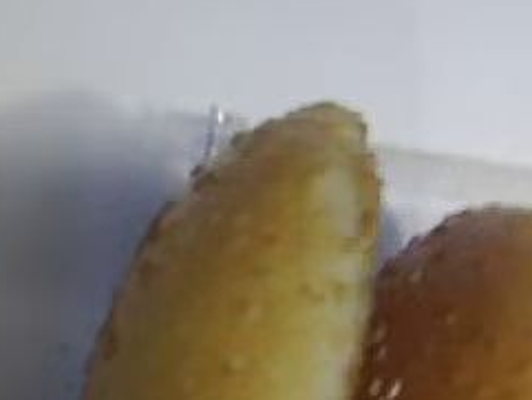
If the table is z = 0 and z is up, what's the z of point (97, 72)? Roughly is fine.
It's 0 centimetres up.
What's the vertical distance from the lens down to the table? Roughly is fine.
It's 23 centimetres up.
